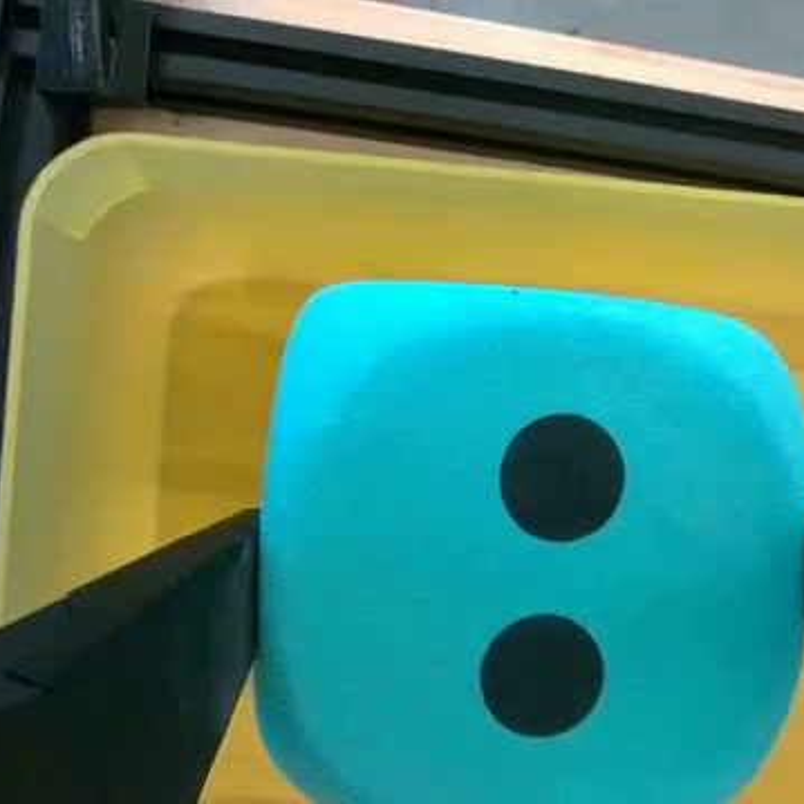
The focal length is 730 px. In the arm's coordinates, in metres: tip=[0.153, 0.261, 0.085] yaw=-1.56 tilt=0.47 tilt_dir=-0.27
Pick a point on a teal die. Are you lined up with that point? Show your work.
Teal die: at (531, 536)
Spot straight below the gripper: (539, 533)
Error right in the picture ≈ -0.004 m
Error up in the picture ≈ 0.001 m
Picture right, in the arm's axes = (cos(yaw), sin(yaw)) = (cos(-1.56), sin(-1.56)) = (0.011, -1.000)
Picture up, in the arm's axes = (-sin(yaw), cos(yaw)) = (1.000, 0.011)
Move = error right × picture right + error up × picture up = -0.004 × (0.011, -1.000) + 0.001 × (1.000, 0.011) = (0.001, 0.004) m
Goal = tip + move = (0.153, 0.261) + (0.001, 0.004) = (0.154, 0.265) m
Length of the move = √(0.001² + 0.004²) = 0.004 m
Lined up (within 0.02 m)? 0.004 < 0.02, so yes
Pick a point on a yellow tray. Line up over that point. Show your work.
Yellow tray: at (86, 222)
Spot straight below the gripper: (539, 533)
Error right in the picture ≈ -0.083 m
Error up in the picture ≈ 0.061 m
Picture right, in the arm's axes = (cos(yaw), sin(yaw)) = (cos(-1.56), sin(-1.56)) = (0.011, -1.000)
Picture up, in the arm's axes = (-sin(yaw), cos(yaw)) = (1.000, 0.011)
Move = error right × picture right + error up × picture up = -0.083 × (0.011, -1.000) + 0.061 × (1.000, 0.011) = (0.060, 0.084) m
Goal = tip + move = (0.153, 0.261) + (0.060, 0.084) = (0.213, 0.345) m
Length of the move = √(0.060² + 0.084²) = 0.103 m
Lined up before the move (within 0.02 m)? 0.103 ≥ 0.02, so no
